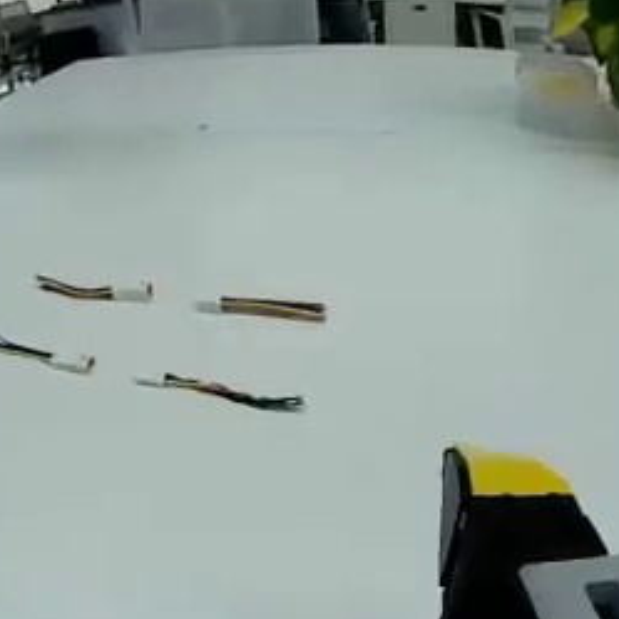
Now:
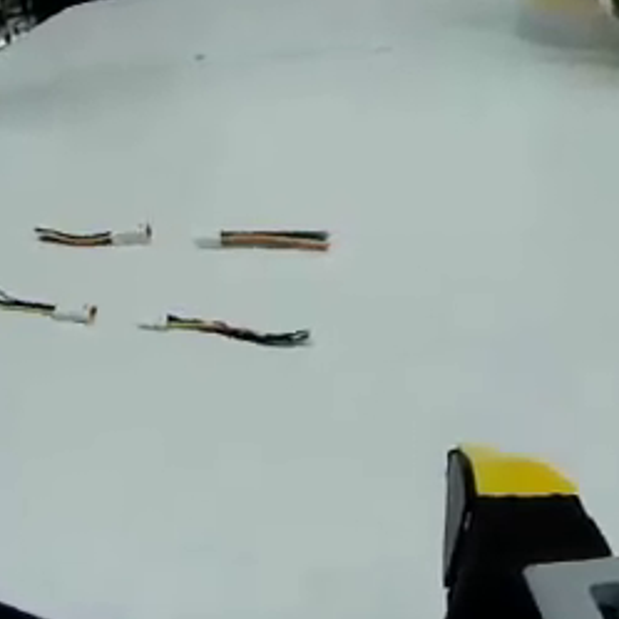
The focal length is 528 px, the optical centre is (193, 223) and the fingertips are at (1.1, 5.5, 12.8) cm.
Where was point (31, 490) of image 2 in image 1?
[20, 531]
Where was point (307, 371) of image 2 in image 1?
[299, 437]
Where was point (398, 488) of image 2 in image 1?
[386, 549]
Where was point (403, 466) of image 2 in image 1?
[391, 532]
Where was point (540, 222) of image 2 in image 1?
[529, 303]
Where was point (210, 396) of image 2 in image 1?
[204, 453]
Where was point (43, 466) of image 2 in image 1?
[33, 508]
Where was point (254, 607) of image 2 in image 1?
out of view
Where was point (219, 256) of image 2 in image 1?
[218, 320]
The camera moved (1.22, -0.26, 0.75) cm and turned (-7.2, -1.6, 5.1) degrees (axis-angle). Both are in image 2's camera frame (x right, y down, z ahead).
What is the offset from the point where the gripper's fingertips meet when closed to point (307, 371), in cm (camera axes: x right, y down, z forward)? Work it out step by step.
In image 1: (299, 437)
Lens distortion: too large to triangulate
Depth by eye ≈ 23.6 cm
Right of the camera ≈ 5.3 cm
Down from the camera ≈ 6.9 cm
Offset = (right, down, depth) − fingertips = (5.3, 6.9, 23.6) − (1.1, 5.5, 12.8) = (4.2, 1.4, 10.8) cm
Would the fingertips close on that exact spot? no
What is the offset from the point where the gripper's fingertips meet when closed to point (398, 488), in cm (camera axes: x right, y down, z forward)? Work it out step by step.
In image 1: (386, 549)
Lens distortion: too large to triangulate
Depth by eye ≈ 17.8 cm
Right of the camera ≈ 8.1 cm
Down from the camera ≈ 10.4 cm
Offset = (right, down, depth) − fingertips = (8.1, 10.4, 17.8) − (1.1, 5.5, 12.8) = (7.0, 4.9, 5.0) cm
Would the fingertips close on that exact spot? no
